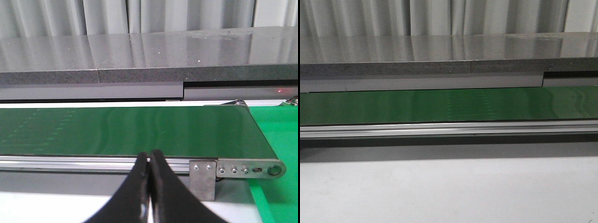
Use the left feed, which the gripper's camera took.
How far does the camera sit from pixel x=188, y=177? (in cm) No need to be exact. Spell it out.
thirty-two centimetres
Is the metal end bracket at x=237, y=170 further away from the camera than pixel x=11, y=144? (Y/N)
N
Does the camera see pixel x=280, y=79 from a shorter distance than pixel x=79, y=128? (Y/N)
N
